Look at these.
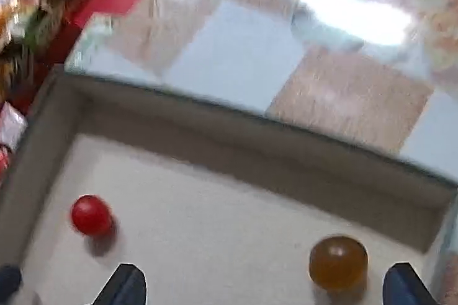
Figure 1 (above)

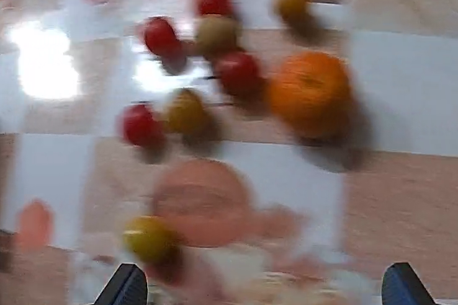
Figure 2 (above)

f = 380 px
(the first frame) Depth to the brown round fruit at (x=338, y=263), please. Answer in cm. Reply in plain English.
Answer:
Maybe 13.6 cm.
